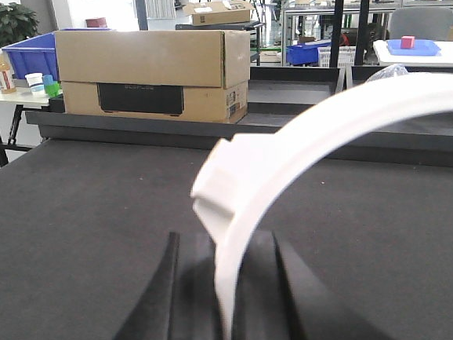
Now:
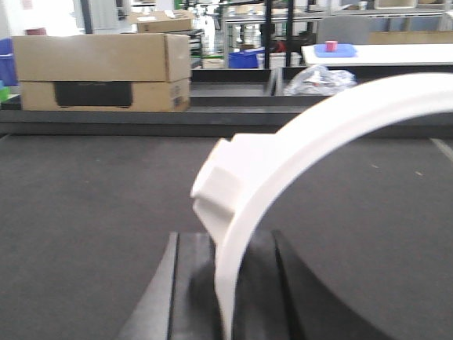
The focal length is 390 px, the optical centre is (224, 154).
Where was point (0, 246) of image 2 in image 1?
[19, 289]
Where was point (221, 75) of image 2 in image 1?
[281, 75]
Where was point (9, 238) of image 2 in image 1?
[31, 278]
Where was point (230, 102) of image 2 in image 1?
[293, 110]
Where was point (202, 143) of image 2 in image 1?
hidden
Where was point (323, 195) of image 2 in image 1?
[422, 252]
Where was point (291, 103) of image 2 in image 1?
hidden
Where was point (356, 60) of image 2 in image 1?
[440, 59]
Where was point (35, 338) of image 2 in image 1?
out of view
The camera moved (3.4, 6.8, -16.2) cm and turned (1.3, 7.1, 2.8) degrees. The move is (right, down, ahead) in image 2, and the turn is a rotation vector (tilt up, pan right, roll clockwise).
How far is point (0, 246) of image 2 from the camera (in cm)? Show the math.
Match in image 1: (19, 289)
Lens distortion: small
Corrected for the turn = (19, 289) rotated by (-1.3, -7.1, -2.8) degrees = (-42, 322)
Disparity in y = 322 − 246 = 76 px
Pixels from centre = 322 − 154 = 168 px
Depth = (focal length × move down − pixels from centre × move ahead) / disparity = (390 × 6.8 − 168 × (-16.2)) / 76 = (2652 − (-2721.6)) / 76 = 5373.6 / 76 = 70.7 cm
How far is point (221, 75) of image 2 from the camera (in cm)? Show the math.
Match in image 1: (281, 75)
Lens distortion: small
Corrected for the turn = (281, 75) rotated by (-1.3, -7.1, -2.8) degrees = (229, 83)
Disparity in x = 229 − 221 = 8 px, too small to triangulate
Depth by eye ≈ 192.6 cm
